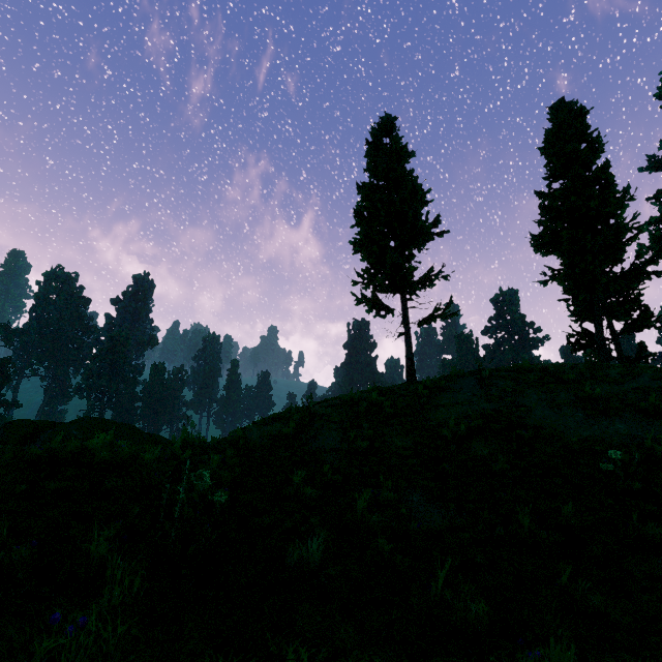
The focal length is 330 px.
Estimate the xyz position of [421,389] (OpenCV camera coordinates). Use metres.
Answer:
(3.09, 1.99, 11.29)

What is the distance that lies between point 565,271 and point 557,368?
743 cm

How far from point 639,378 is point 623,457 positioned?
6.09 metres

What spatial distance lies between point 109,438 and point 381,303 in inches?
516

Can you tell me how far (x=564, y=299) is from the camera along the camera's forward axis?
2400cm

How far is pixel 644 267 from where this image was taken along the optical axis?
15.4 metres

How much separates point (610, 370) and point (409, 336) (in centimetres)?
758

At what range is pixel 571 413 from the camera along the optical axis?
28.0ft

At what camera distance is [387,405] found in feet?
33.9

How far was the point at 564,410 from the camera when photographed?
8758mm

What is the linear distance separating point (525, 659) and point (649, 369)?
13.3 metres

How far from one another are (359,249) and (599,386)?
1160cm

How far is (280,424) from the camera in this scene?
10828mm

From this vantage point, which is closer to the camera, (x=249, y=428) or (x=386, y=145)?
(x=249, y=428)

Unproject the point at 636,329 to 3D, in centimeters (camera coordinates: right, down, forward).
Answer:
(2021, -10, 2189)

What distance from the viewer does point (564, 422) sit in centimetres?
819

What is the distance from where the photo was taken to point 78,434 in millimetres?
10008

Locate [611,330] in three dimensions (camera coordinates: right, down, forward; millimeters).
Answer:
(18811, -35, 22172)

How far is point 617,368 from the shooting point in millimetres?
11719
